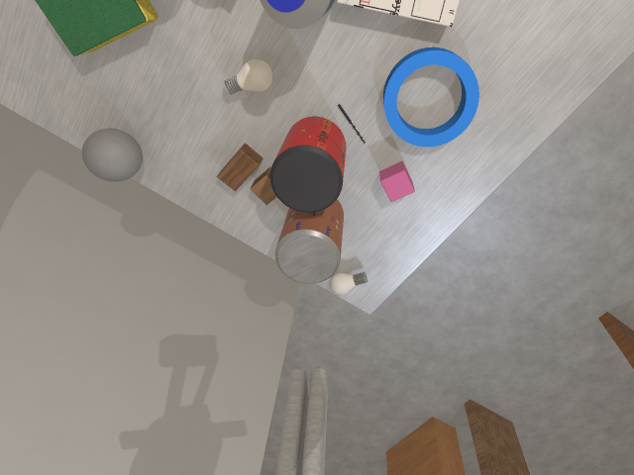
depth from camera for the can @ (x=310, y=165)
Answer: Roughly 417 mm.
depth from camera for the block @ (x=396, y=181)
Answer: Roughly 500 mm.
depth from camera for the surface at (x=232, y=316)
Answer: Roughly 958 mm.
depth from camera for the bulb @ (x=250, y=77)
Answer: Roughly 455 mm.
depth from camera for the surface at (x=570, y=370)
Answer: Roughly 1512 mm.
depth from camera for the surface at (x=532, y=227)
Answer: Roughly 1217 mm.
